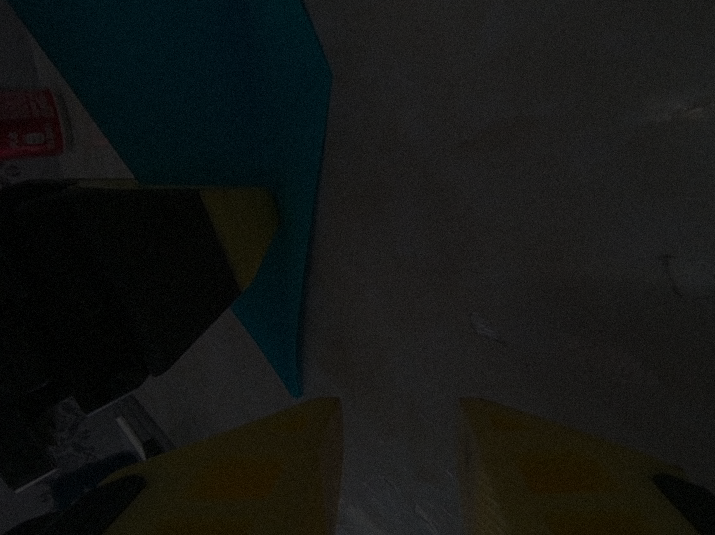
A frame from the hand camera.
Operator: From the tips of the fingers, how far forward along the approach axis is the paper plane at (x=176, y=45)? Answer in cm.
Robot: 10.4cm
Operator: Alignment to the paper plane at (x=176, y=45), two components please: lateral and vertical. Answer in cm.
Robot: left 7.1cm and up 5.6cm
